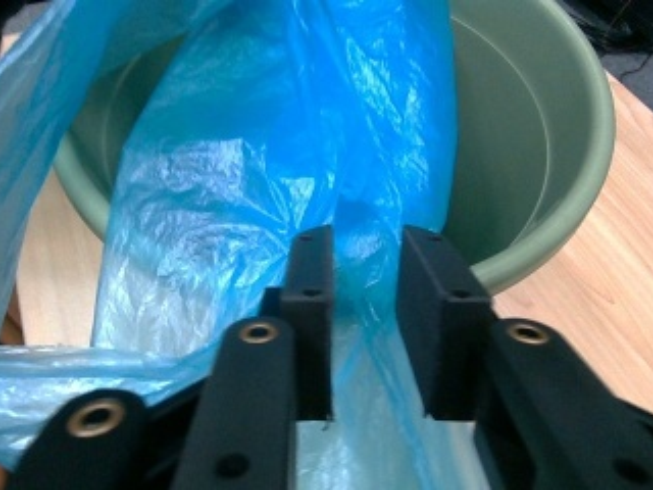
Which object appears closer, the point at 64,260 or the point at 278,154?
the point at 278,154

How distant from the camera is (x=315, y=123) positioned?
0.559ft

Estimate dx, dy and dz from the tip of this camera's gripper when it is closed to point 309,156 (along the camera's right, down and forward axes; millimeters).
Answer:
(-14, -40, 55)

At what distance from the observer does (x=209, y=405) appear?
0.182ft

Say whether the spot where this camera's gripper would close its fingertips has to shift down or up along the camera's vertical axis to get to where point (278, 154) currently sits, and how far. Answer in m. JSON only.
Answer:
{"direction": "up", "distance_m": 0.041}

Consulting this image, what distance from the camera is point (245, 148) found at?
17.1 centimetres

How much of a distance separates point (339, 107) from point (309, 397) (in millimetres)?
122

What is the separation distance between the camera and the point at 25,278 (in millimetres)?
334

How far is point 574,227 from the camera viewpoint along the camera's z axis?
148 millimetres

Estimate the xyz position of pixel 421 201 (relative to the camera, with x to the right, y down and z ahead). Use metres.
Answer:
(0.033, -0.015, 0.153)

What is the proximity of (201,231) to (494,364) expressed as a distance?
0.369ft

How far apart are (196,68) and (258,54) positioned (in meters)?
0.026

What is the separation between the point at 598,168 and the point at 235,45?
0.479 feet

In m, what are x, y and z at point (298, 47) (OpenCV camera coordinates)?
(-0.011, -0.080, 0.179)

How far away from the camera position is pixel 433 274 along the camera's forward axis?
3.25 inches

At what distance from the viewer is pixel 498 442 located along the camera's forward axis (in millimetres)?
69

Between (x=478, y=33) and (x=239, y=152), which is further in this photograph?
(x=478, y=33)

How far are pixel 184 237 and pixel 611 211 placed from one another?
0.379 m

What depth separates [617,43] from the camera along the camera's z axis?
4.678 ft

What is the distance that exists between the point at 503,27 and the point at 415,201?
126mm

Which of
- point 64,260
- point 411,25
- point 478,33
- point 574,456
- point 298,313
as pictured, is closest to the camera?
point 574,456

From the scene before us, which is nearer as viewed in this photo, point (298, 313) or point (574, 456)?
point (574, 456)

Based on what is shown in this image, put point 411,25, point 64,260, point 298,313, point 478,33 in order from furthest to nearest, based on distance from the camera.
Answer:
point 64,260
point 478,33
point 411,25
point 298,313

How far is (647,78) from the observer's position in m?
1.387

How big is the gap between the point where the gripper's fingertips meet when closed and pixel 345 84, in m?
0.090

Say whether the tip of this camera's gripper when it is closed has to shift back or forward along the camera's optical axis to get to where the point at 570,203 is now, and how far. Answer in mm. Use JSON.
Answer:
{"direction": "forward", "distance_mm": 36}

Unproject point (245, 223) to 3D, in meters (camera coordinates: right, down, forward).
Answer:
(-0.029, -0.008, 0.158)
